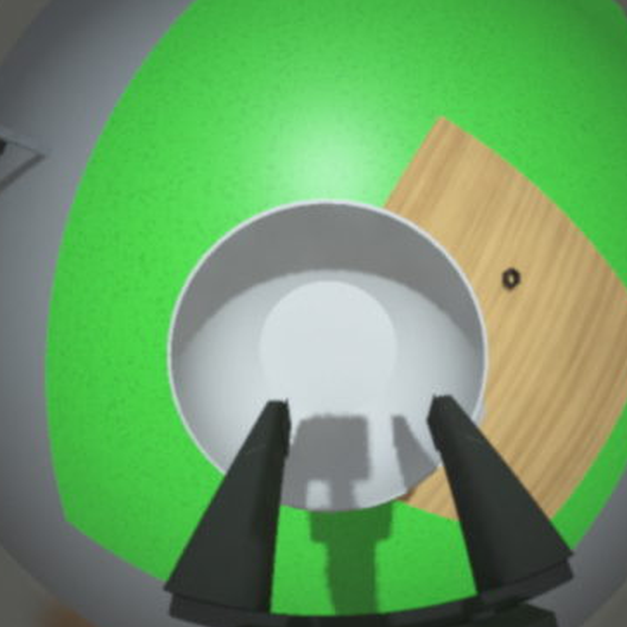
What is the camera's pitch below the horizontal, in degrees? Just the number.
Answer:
85
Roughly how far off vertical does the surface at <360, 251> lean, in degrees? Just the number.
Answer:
38
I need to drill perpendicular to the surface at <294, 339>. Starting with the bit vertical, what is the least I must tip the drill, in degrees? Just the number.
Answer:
0
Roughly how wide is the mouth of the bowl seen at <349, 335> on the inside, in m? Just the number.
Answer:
0.15
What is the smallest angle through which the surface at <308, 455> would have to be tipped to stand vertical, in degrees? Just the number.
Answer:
36
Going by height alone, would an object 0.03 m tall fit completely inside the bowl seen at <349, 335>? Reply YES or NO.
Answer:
YES
